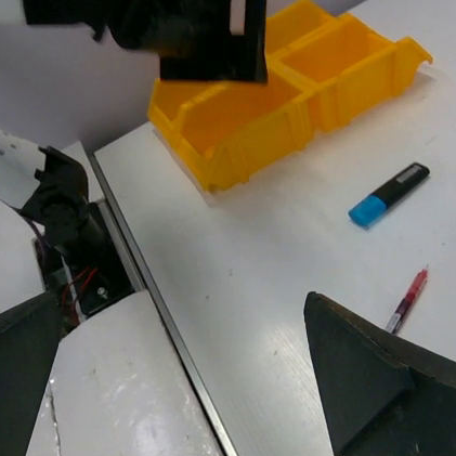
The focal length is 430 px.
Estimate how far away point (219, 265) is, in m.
0.505
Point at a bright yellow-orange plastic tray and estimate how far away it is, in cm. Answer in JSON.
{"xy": [324, 86], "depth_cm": 52.6}
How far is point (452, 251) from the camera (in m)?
0.419
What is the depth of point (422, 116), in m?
0.547
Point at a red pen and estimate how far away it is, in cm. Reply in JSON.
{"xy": [418, 284], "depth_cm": 40.3}
